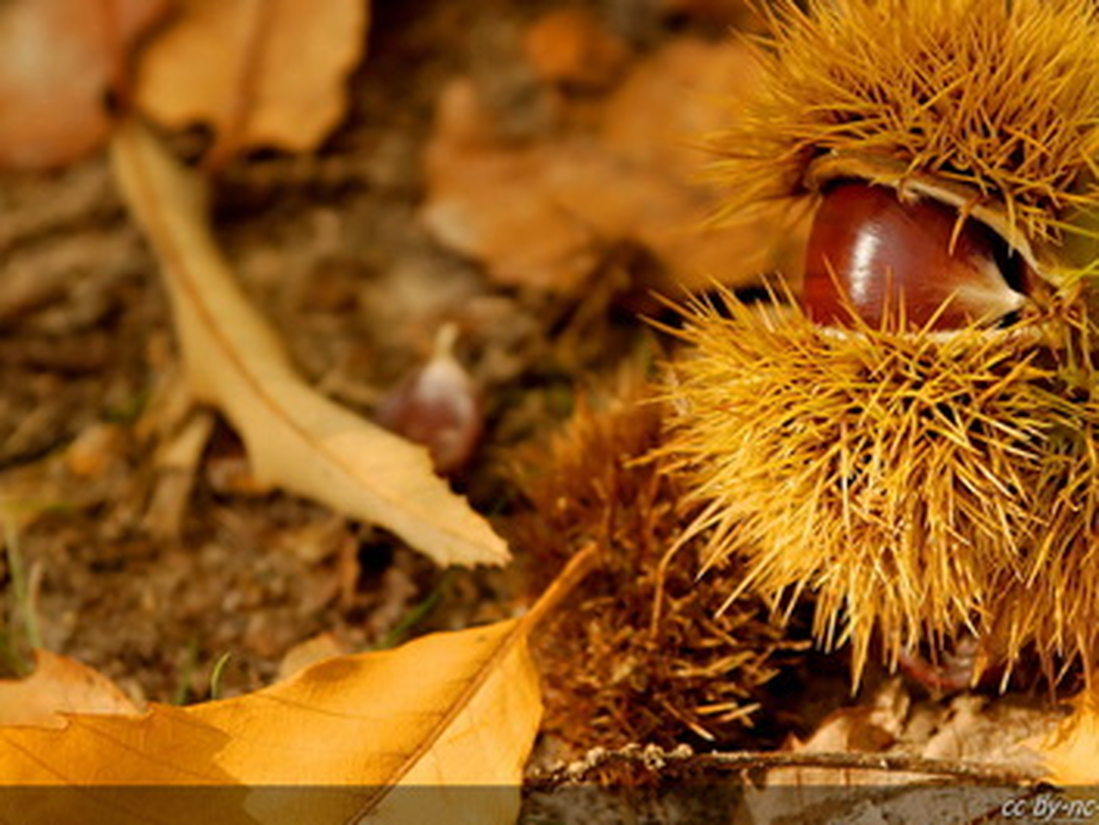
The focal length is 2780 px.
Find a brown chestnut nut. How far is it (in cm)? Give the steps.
Pixel: (901, 263)
Opposite edges: (811, 244), (1022, 294)
Size in pixels = √((1022 − 811)² + (294 − 244)²) = 217 px
Physical size ≈ 2.0 cm
Depth = focal length × physical size / size in pixels = 2780 × 2.0 / 217 = 25.6 cm
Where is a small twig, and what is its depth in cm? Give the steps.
Pixel: (776, 761)
Opposite edges: (527, 779), (1032, 786)
Size in pixels = √((1032 − 527)² + (786 − 779)²) = 505 px
Physical size ≈ 4.8 cm
Depth = focal length × physical size / size in pixels = 2780 × 4.8 / 505 = 26.4 cm
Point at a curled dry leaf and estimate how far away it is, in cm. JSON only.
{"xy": [278, 742], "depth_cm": 25.5}
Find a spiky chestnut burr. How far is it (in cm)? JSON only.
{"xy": [1028, 328], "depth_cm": 24.7}
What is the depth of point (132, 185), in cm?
33.5
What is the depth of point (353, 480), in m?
0.288
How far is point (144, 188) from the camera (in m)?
0.335
